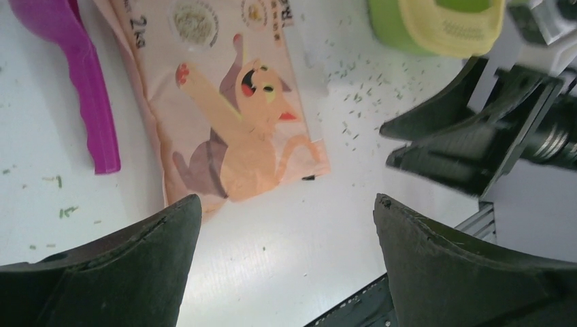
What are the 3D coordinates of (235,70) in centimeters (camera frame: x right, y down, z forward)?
(-6.0, -10.3, 32.0)

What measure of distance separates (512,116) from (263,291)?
32.4cm

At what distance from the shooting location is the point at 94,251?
77 millimetres

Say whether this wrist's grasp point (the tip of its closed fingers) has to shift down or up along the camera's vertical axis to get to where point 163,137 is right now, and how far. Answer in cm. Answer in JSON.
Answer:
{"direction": "up", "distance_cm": 4.3}

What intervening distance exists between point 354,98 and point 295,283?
292 mm

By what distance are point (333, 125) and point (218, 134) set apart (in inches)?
7.85

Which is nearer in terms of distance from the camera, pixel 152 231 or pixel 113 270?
pixel 113 270

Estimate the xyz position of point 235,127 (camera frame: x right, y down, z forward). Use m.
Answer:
(-0.059, -0.041, 0.316)

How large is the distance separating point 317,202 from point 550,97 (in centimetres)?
28.4

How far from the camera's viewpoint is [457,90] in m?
0.30

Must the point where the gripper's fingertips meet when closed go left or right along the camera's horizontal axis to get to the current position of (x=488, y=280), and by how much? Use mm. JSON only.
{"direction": "right", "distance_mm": 45}

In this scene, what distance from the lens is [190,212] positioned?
132 millimetres

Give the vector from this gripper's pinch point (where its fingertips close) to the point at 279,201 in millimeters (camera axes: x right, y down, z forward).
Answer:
(-12, 31, 240)

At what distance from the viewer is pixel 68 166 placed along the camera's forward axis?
0.27 m

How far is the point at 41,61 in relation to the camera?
0.833ft

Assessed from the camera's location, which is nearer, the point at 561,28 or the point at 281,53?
the point at 561,28

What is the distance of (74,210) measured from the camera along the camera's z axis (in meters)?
0.27

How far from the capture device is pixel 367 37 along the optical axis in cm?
48.2

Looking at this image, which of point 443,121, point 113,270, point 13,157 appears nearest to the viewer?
point 113,270

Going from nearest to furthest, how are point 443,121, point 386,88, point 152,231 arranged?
point 152,231
point 443,121
point 386,88

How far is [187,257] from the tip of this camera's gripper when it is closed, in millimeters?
54

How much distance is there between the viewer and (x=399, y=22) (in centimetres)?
42.9

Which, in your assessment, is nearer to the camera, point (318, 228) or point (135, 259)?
point (135, 259)

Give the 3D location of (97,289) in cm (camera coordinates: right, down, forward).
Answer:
(-4.6, 3.0, 6.9)

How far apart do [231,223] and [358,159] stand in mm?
229

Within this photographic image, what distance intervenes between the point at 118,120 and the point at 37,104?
2.42 inches

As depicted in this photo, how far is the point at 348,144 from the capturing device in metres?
0.46
